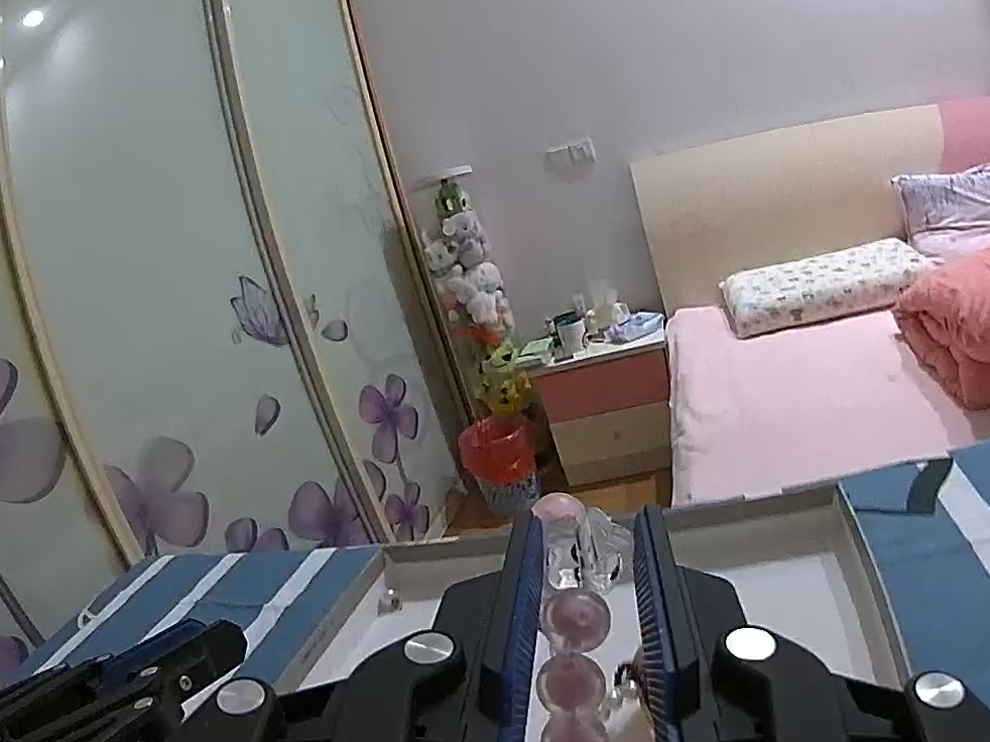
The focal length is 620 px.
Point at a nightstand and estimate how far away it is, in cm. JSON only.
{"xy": [603, 396], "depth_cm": 203.9}
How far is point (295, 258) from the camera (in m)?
1.58
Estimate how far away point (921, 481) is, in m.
0.38
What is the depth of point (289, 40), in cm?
165.3
